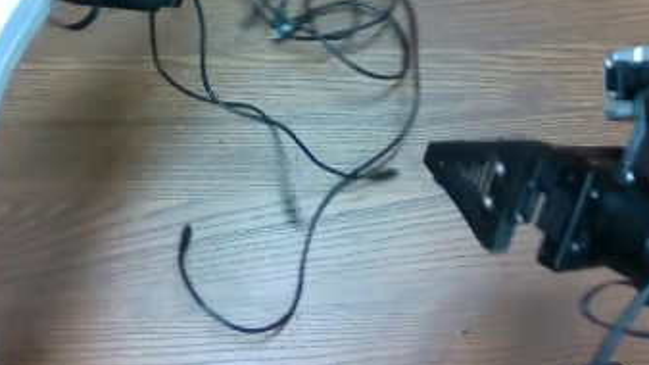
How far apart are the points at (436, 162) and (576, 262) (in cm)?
9.8
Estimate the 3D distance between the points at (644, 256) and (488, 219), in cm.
8.1
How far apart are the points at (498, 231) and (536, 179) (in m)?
0.04
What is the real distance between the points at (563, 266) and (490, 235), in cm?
4.3
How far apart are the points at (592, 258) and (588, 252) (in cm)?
0.5
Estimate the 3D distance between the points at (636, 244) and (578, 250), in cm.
3.3
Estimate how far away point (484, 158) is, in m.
0.51
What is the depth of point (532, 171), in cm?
47.6
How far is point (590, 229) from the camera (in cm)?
49.1
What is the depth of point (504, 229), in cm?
48.8
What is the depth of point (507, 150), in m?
0.49
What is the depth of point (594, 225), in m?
0.49
